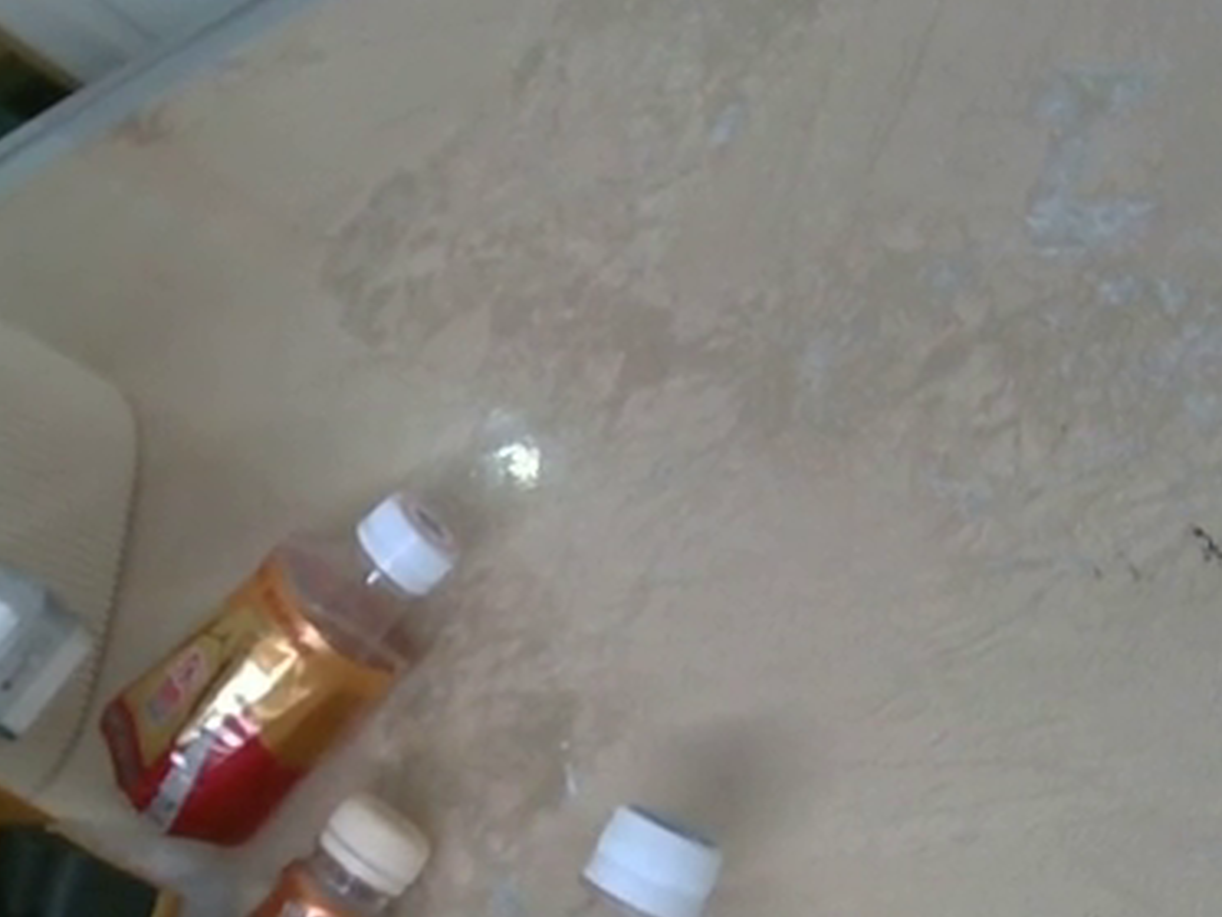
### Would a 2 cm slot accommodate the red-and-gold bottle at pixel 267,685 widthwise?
no

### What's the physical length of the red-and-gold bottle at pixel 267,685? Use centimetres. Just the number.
13.1

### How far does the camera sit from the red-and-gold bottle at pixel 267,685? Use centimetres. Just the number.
39.7

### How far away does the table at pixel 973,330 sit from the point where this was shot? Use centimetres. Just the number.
35.1

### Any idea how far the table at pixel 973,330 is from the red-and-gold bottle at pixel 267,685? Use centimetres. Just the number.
22.9

